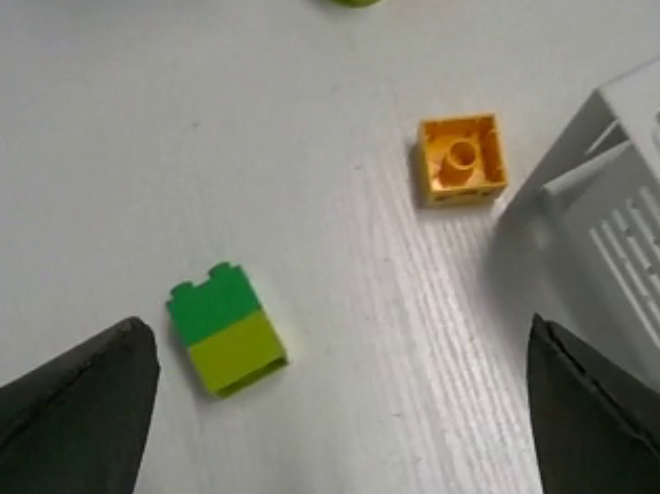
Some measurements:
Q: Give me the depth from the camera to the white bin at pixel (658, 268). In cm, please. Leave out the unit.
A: 26.2
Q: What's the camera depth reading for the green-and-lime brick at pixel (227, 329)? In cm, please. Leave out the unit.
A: 30.6
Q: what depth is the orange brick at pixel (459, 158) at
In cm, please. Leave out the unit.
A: 34.4
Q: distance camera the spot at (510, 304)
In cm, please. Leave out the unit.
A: 33.9
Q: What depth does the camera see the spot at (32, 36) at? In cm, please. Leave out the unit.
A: 37.0
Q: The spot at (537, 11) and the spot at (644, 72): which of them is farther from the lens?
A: spot at (537, 11)
